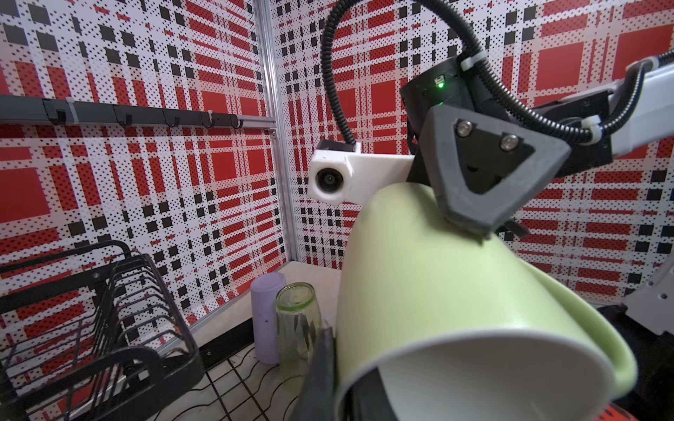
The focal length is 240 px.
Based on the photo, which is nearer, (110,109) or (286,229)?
(110,109)

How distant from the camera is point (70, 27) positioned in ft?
1.25

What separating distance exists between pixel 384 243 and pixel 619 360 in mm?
88

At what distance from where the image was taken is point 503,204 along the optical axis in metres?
0.09

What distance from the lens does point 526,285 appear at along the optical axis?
0.07 metres

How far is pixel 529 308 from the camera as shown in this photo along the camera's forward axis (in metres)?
0.06

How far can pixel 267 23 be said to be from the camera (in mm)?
715

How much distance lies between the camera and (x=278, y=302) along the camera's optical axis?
0.35 m

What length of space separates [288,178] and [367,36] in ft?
1.53

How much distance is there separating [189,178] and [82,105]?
221mm

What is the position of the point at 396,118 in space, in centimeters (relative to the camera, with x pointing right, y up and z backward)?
(15.0, 22.3, -63.0)

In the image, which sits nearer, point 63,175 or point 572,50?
point 63,175

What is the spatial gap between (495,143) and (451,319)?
9.2 cm

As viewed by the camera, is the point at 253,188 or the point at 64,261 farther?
the point at 253,188

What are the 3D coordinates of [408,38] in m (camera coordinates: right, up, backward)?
(0.163, 0.386, -0.573)

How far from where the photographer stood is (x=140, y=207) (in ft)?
1.62

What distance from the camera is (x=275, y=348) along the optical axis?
1.374 feet
